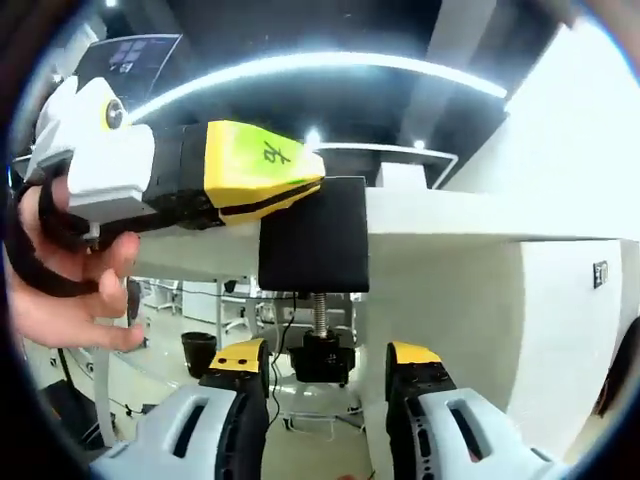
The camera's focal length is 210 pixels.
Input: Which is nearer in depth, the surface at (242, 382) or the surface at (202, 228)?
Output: The surface at (242, 382) is nearer the lens.
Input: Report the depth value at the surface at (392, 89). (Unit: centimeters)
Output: Maybe 210.4 cm.
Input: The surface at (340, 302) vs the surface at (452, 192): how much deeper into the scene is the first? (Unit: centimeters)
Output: Roughly 116.0 cm.
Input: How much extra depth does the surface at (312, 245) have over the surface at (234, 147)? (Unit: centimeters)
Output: Roughly 3.5 cm farther from the camera.
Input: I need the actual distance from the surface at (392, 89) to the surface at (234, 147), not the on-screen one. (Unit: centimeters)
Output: Looks like 292.4 cm.
